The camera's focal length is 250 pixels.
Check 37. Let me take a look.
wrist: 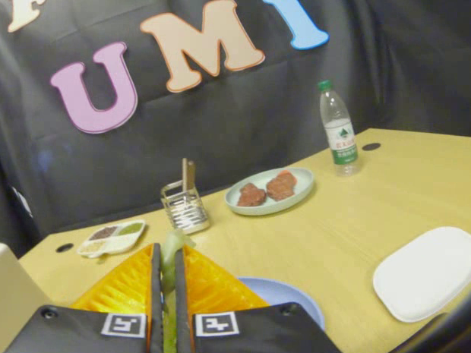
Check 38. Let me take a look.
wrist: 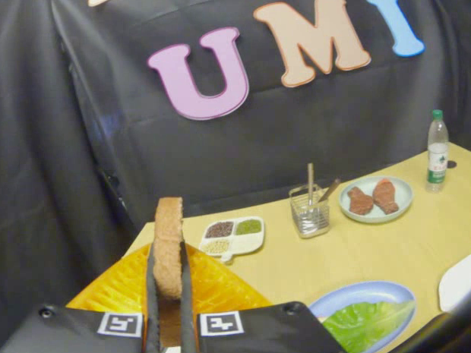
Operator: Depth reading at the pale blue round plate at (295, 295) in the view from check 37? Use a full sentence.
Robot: Along the camera's viewing axis, the pale blue round plate at (295, 295) in the view from check 37 is 0.247 m out.
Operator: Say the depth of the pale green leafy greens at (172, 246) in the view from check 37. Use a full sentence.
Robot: Looking through the camera, the pale green leafy greens at (172, 246) in the view from check 37 is about 0.137 m away.
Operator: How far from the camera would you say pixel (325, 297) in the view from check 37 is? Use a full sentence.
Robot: The estimated depth of pixel (325, 297) in the view from check 37 from the camera is 0.262 m.
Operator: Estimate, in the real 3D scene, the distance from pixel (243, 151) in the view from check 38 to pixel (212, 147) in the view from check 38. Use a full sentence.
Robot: The direct distance between pixel (243, 151) in the view from check 38 and pixel (212, 147) in the view from check 38 works out to 0.115 m.
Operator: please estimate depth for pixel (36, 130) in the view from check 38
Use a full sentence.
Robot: Pixel (36, 130) in the view from check 38 sits 0.582 m from the camera.
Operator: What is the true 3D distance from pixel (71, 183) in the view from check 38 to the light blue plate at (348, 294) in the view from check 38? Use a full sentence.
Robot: Measured point to point, pixel (71, 183) in the view from check 38 and the light blue plate at (348, 294) in the view from check 38 are 0.858 m apart.
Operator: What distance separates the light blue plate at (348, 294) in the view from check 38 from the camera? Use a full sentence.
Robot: Relative to the camera, the light blue plate at (348, 294) in the view from check 38 sits at a depth of 0.366 m.
